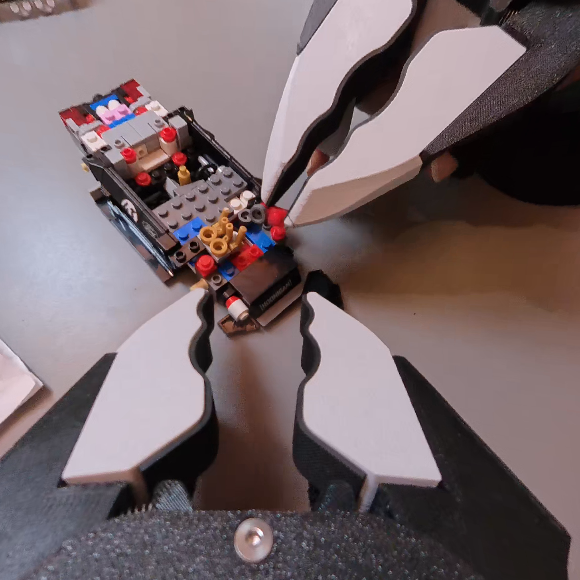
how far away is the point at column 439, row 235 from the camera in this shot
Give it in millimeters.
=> 207
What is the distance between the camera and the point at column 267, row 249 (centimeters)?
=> 16.1
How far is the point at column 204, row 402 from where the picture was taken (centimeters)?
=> 7.3
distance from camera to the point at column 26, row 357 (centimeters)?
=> 13.5
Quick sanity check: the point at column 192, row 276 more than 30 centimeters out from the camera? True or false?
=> False
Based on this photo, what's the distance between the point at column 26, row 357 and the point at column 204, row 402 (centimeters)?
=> 11.9
